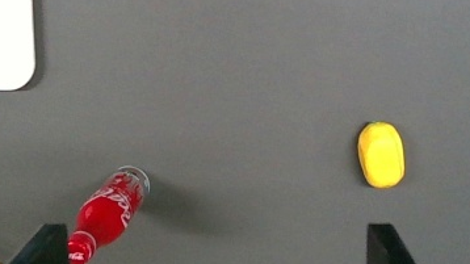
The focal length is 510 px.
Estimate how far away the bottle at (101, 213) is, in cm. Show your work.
True size: about 4.9 cm
Edge pixels: (88, 200), (121, 233)
Apparent size = sqrt((121 - 88)^2 + (233 - 200)^2) = 47 px
Distance = focal length * true size / apparent size = 510 * 4.9 / 47 = 53.2 cm
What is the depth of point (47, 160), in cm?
65.1
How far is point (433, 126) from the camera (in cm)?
63.0
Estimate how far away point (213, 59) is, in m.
0.63
